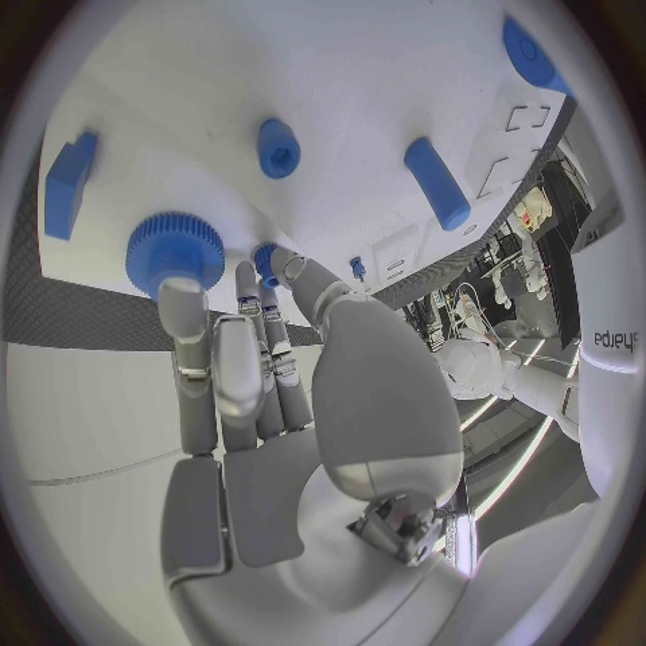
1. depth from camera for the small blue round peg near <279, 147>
Its depth is about 4.3 cm.
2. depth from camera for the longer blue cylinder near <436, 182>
Its depth is about 6.3 cm.
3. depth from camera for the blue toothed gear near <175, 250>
Its depth is about 7.6 cm.
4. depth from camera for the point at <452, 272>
Its depth is about 43.5 cm.
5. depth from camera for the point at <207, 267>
Its depth is about 9.9 cm.
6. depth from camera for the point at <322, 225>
Its depth is about 11.1 cm.
